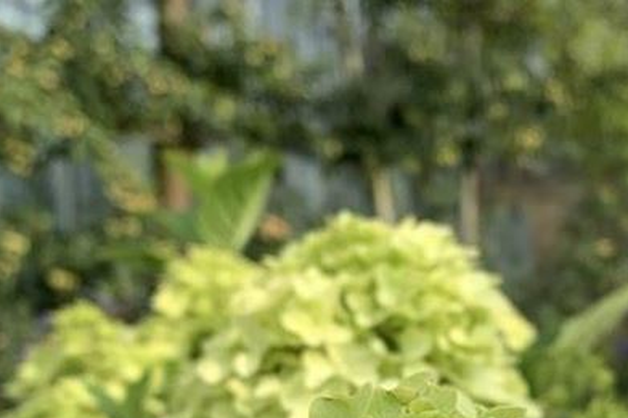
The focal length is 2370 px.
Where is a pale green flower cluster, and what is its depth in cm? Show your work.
Pixel: (341, 336)
Edges: (171, 401), (495, 282)
Size in pixels = sqrt((495 - 171)**2 + (401 - 282)**2) = 345 px
Actual size ~ 12.6 cm
Depth = focal length * actual size / size in pixels = 2370 * 12.6 / 345 = 86.6 cm
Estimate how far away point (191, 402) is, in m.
0.878
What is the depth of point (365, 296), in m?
0.870
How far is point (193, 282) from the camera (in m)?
1.031
